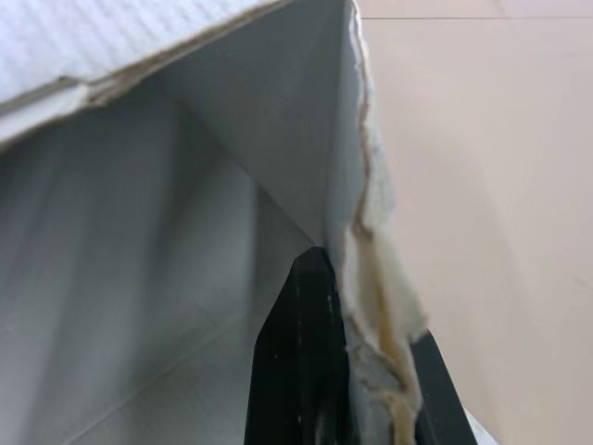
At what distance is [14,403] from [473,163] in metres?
0.179

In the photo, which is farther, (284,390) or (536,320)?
(536,320)

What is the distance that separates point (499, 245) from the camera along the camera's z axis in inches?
5.15

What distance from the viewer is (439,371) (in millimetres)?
61

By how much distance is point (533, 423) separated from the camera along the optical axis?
0.100m

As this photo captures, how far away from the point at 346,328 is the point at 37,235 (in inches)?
4.69

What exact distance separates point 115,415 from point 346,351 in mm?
82

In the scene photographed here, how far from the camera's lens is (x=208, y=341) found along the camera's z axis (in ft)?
0.362

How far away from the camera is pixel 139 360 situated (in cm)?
11.0

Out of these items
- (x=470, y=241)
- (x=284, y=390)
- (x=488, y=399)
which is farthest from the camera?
(x=470, y=241)

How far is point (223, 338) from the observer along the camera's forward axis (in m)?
0.110

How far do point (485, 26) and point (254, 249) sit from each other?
7.32 inches

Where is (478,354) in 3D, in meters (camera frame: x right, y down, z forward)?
(0.055, 0.040, 0.110)

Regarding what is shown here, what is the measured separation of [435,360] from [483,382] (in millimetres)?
59

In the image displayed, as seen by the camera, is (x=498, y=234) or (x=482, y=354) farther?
(x=498, y=234)

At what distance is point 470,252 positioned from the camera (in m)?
0.129

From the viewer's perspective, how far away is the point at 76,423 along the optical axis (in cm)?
10.4

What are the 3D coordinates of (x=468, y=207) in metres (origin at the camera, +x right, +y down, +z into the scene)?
(0.065, -0.006, 0.139)

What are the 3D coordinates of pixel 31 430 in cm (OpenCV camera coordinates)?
(-7.7, 5.9, 10.2)

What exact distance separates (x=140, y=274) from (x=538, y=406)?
5.05 inches

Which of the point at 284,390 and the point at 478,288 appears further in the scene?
the point at 478,288

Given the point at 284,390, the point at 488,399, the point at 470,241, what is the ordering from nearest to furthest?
the point at 284,390, the point at 488,399, the point at 470,241

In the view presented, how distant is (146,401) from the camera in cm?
10.5
